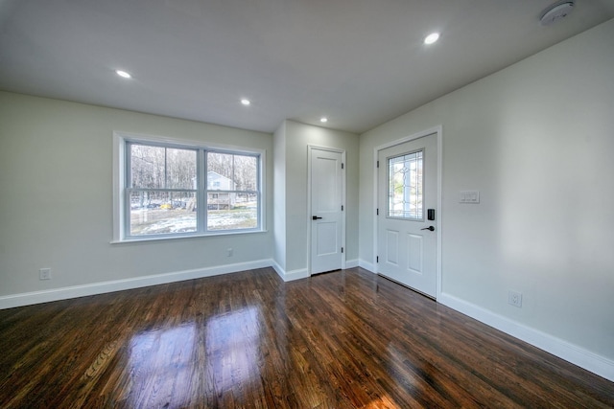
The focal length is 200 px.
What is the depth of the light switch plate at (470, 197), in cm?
215.6
